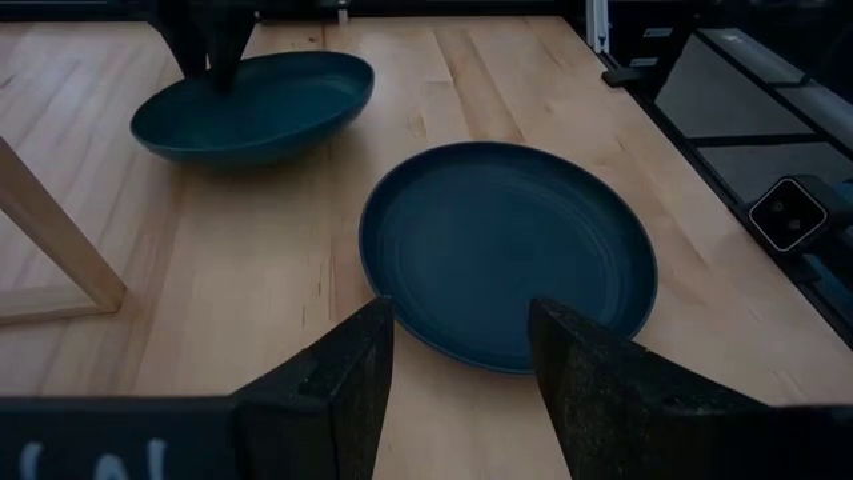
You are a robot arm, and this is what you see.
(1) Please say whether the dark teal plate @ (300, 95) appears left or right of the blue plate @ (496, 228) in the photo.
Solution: left
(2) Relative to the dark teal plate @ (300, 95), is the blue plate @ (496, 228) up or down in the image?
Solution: down
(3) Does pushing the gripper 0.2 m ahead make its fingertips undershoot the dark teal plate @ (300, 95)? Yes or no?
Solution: Yes
